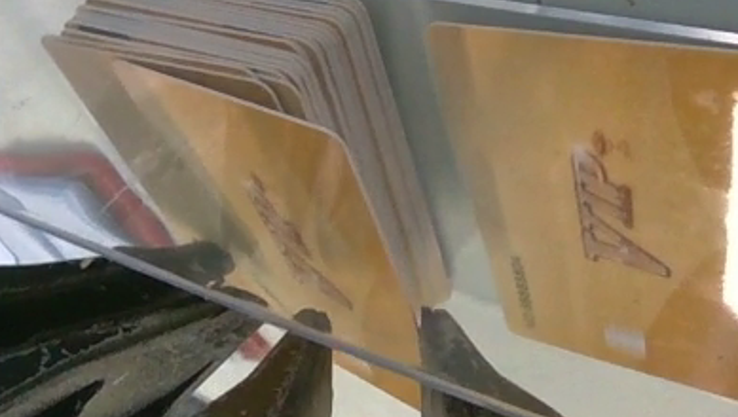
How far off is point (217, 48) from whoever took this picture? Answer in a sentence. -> Along the camera's viewing axis, point (217, 48) is 13.6 cm out.
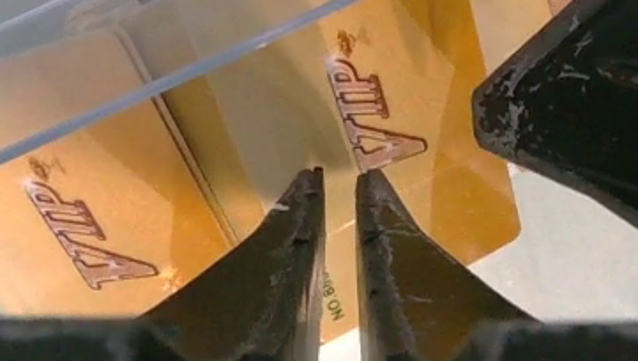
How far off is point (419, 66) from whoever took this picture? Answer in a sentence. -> Along the camera's viewing axis, point (419, 66) is 14.9 cm out.
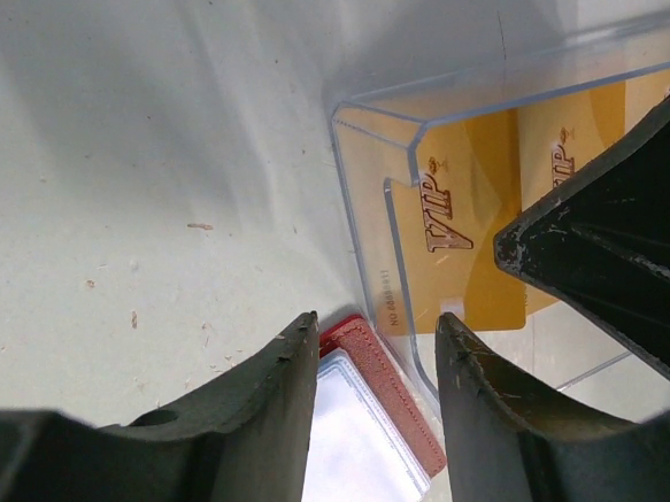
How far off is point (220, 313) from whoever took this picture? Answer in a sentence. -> Along the camera's viewing axis, point (220, 313) is 17.3 cm out.
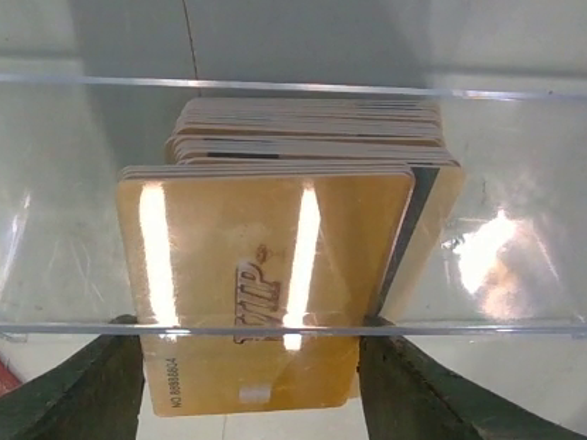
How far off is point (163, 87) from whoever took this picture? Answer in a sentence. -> Along the camera's viewing axis, point (163, 87) is 12.6 cm out.
